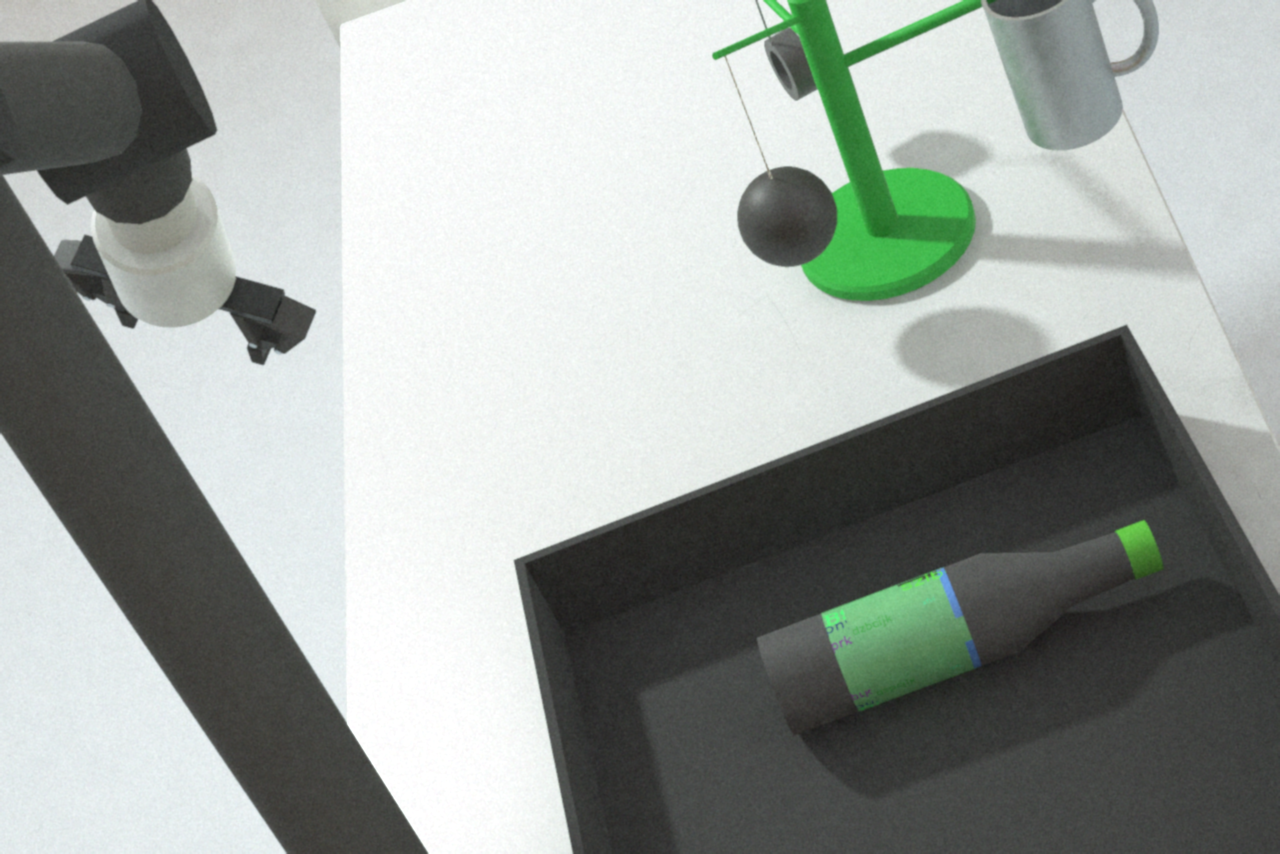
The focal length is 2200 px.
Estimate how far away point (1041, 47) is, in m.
1.384
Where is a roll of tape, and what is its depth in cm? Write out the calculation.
Position in the image: (790, 64)
Edges: (776, 34), (806, 94)
Size in pixels = sqrt((806 - 776)^2 + (94 - 34)^2) = 67 px
Physical size: about 4.8 cm
Distance from the camera = focal length * physical size / size in pixels = 2200 * 4.8 / 67 = 157.6 cm
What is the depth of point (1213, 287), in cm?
260.2
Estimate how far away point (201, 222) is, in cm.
115.2
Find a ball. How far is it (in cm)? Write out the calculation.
Position in the image: (787, 216)
Edges: (737, 216), (837, 216)
Size in pixels = 837 - 737 = 100 px
Physical size: about 6.5 cm
Distance from the camera = focal length * physical size / size in pixels = 2200 * 6.5 / 100 = 143.0 cm
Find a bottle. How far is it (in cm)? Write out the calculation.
Position in the image: (940, 624)
Edges: (772, 687), (1155, 544)
Size in pixels = sqrt((1155 - 772)^2 + (687 - 544)^2) = 409 px
Physical size: about 23.1 cm
Distance from the camera = focal length * physical size / size in pixels = 2200 * 23.1 / 409 = 124.3 cm
